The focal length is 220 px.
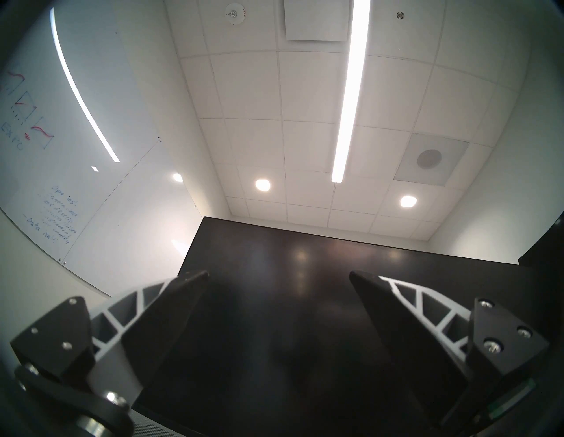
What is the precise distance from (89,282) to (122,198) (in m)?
0.61

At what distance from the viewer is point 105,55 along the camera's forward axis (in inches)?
40.03

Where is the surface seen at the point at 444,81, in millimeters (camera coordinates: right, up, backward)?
(1285, 1062, -1397)

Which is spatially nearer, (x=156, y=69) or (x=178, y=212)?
(x=156, y=69)

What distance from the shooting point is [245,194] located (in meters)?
3.00

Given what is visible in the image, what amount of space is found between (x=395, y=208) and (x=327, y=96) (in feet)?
5.34

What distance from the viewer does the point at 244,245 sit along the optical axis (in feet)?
1.26

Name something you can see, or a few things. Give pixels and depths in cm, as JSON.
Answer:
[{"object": "dark screen", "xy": [305, 305], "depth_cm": 32.2}, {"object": "tiled ceiling", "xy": [305, 122], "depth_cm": 198.8}]

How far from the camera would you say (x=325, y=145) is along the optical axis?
83.99 inches

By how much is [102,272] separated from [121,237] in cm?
28.3

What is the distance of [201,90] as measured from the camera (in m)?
1.93

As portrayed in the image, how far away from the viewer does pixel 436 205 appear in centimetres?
240.0

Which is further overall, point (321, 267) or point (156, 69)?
point (156, 69)

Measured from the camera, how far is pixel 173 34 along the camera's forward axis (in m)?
1.53

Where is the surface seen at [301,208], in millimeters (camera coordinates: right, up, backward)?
(294, 122, -2978)

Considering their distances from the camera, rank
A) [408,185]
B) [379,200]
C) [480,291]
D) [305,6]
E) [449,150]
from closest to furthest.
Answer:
1. [480,291]
2. [305,6]
3. [449,150]
4. [408,185]
5. [379,200]

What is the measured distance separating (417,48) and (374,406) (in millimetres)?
2009

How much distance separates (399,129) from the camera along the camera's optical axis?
1.83 meters
